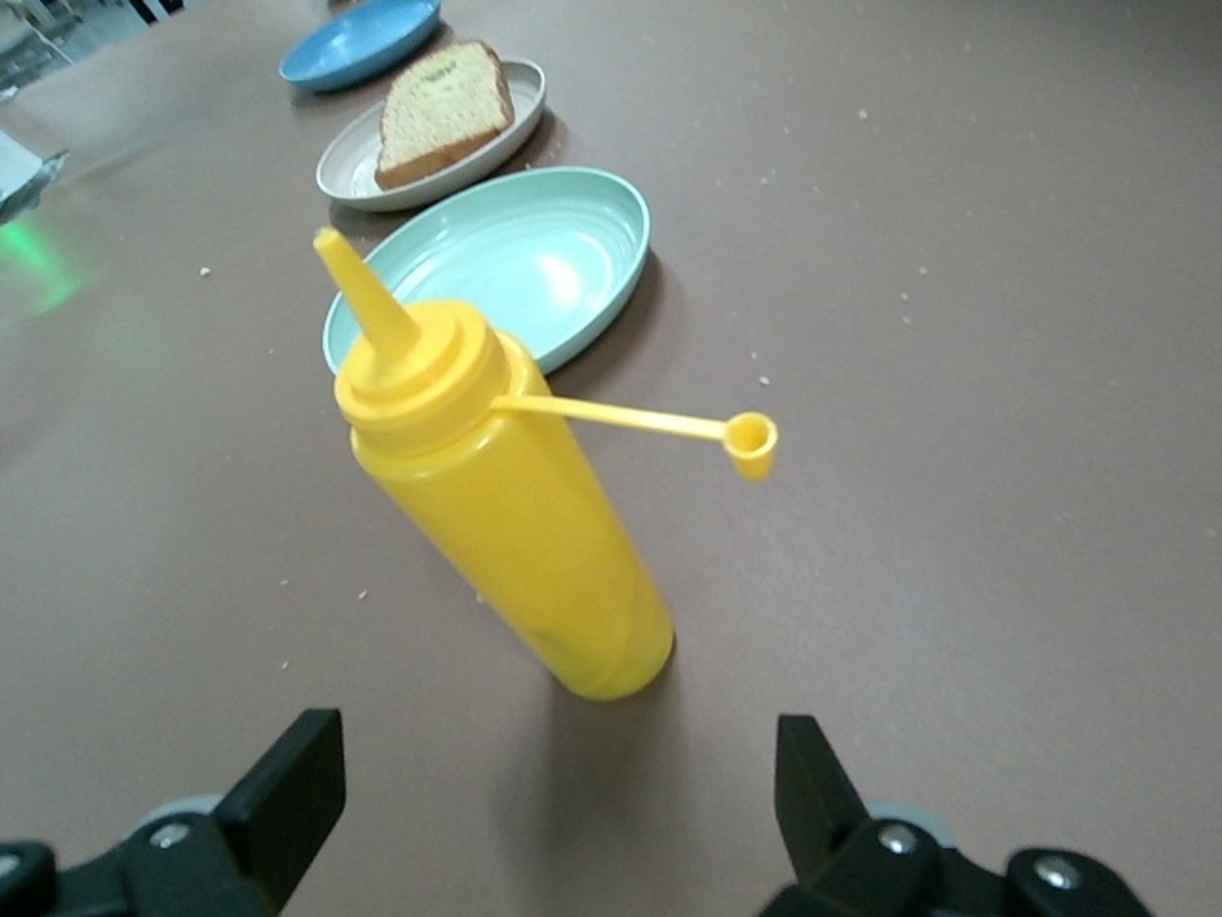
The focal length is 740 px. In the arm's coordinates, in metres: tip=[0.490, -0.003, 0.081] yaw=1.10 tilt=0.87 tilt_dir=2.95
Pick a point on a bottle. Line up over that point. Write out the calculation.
Bottle: pixel (499, 486)
Where the gripper would land: (667, 826)
Error right in the picture ≈ -0.003 m
Error up in the picture ≈ 0.044 m
Picture right, in the arm's axes = (cos(yaw), sin(yaw)) = (cos(1.10), sin(1.10)) = (0.454, 0.891)
Picture up, in the arm's axes = (-sin(yaw), cos(yaw)) = (-0.891, 0.454)
Move = error right · picture right + error up · picture up = -0.003 · (0.454, 0.891) + 0.044 · (-0.891, 0.454) = (-0.041, 0.017) m
Target = tip + move = (0.490, -0.003) + (-0.041, 0.017) = (0.449, 0.014) m
Length of the move = √((-0.041)² + 0.017²) = 0.044 m
Lined up before the move (within 0.02 m)? 0.044 ≥ 0.02, so no
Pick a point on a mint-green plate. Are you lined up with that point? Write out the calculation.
Mint-green plate: pixel (541, 247)
Where the gripper would land: (667, 826)
Error right in the picture ≈ -0.058 m
Error up in the picture ≈ 0.332 m
Picture right, in the arm's axes = (cos(yaw), sin(yaw)) = (cos(1.10), sin(1.10)) = (0.454, 0.891)
Picture up, in the arm's axes = (-sin(yaw), cos(yaw)) = (-0.891, 0.454)
Move = error right · picture right + error up · picture up = -0.058 · (0.454, 0.891) + 0.332 · (-0.891, 0.454) = (-0.322, 0.099) m
Target = tip + move = (0.490, -0.003) + (-0.322, 0.099) = (0.168, 0.096) m
Length of the move = √((-0.322)² + 0.099²) = 0.337 m
Lined up (within 0.02 m)? 0.337 ≥ 0.02, so no
